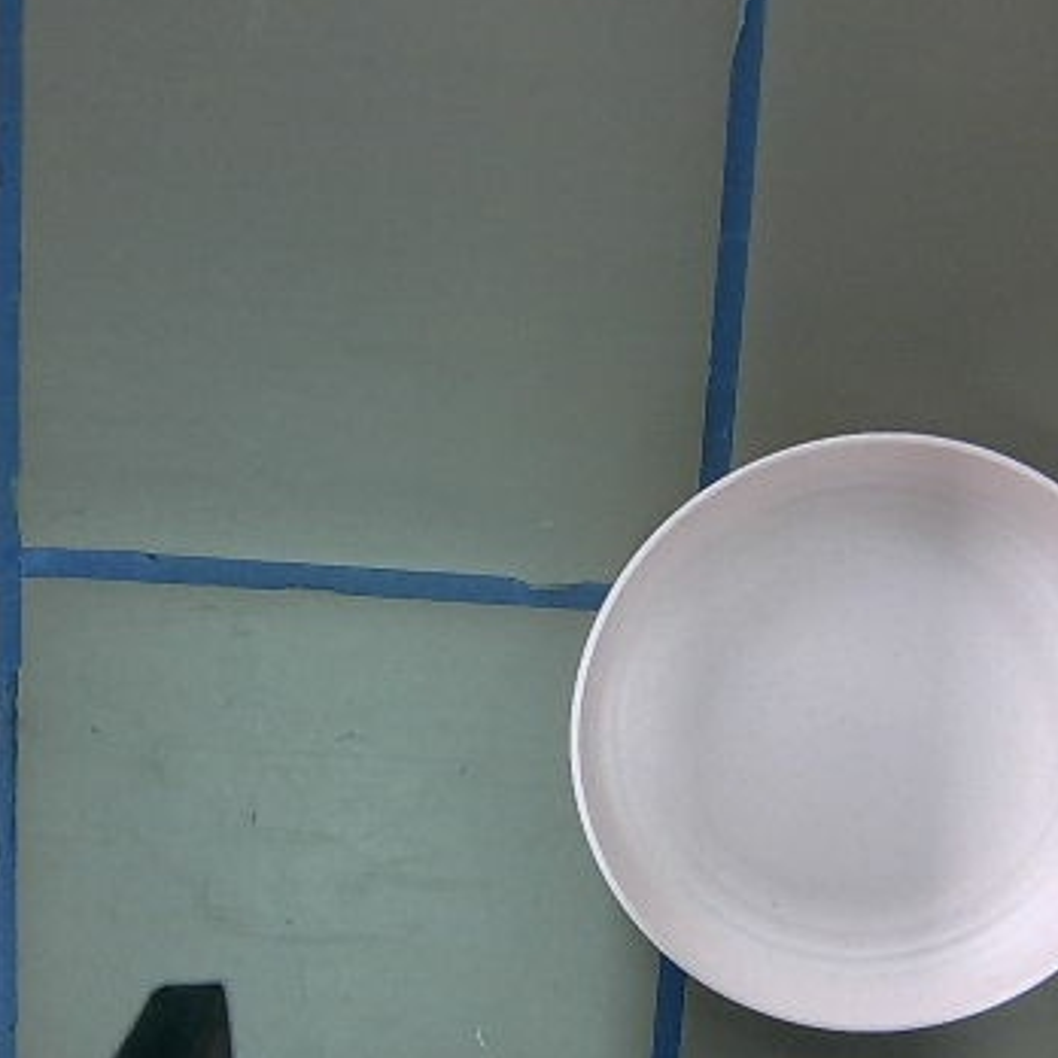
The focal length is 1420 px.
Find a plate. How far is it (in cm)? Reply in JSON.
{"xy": [877, 719], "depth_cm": 47.4}
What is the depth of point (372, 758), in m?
0.489
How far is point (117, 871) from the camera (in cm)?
49.8
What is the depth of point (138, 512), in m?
0.478
